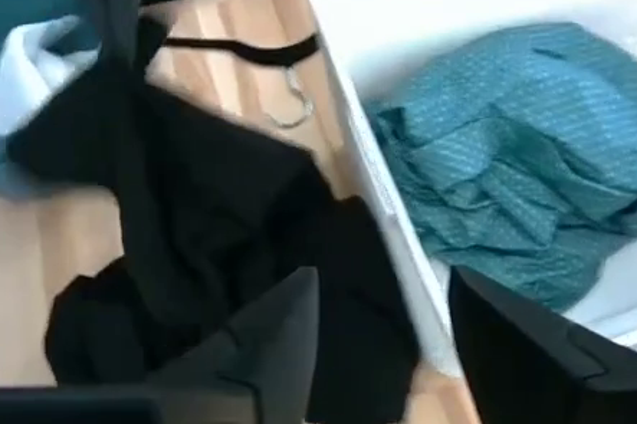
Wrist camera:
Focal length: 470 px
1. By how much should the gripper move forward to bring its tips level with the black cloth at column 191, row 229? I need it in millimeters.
273
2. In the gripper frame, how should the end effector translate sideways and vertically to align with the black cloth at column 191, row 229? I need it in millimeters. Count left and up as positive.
[146, -98]
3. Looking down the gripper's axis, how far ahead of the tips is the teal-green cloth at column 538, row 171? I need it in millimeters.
288
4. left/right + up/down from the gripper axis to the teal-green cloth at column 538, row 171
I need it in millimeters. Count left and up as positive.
[-149, -51]
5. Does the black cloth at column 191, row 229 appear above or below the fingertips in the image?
above
